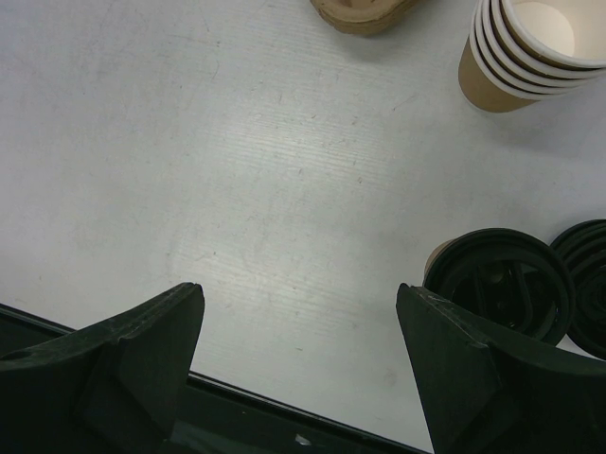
The straight-line distance between the gripper tips and the cup at (561, 32) is 0.254 m.
Centering the tool tip on the lid at (499, 273) calls for a sideways translation of 0.121 m right.
The gripper's remaining advance to be level with the lid at (499, 273) is 0.038 m.
